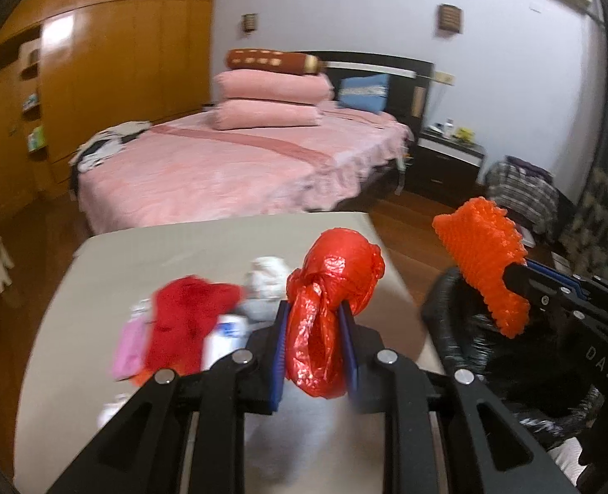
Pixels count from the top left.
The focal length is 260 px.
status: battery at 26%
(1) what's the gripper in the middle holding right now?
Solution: a shiny red plastic bag or wrapper
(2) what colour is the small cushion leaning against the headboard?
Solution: the small cushion by the headboard is blue.
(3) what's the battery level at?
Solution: 26%
(4) Check the photo: how much farther is the point at x=494, y=119 than the knotted red plastic bag at x=334, y=291 in inches?
Solution: roughly 50.4 inches
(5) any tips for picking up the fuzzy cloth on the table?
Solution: pinch a raised fold and lift gently
